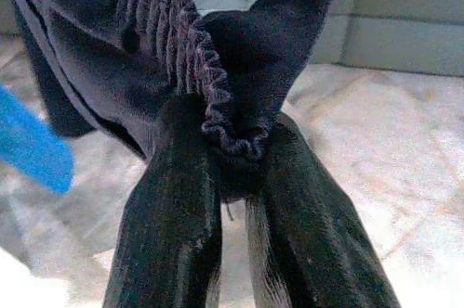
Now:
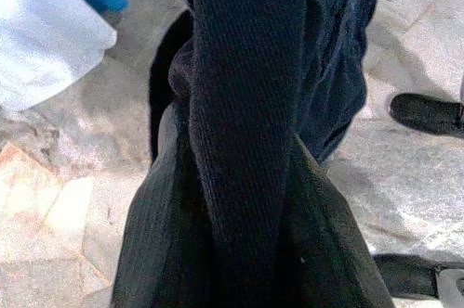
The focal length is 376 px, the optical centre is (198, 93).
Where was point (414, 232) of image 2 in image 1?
out of view
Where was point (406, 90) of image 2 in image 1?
out of view
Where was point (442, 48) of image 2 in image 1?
[419, 293]
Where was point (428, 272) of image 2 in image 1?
out of view
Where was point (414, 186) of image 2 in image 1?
out of view
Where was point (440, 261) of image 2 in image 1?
out of view
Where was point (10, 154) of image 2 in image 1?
out of view
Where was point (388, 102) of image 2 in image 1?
out of view
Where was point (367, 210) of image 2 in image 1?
out of view
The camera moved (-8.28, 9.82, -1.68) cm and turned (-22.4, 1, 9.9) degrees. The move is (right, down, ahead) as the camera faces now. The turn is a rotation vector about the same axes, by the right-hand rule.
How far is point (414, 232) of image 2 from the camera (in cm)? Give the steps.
Match in image 1: out of view, so can't triangulate
Estimated depth ≈ 66.0 cm
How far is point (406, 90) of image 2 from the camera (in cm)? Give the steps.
Match in image 1: out of view, so can't triangulate
Estimated depth ≈ 74.0 cm
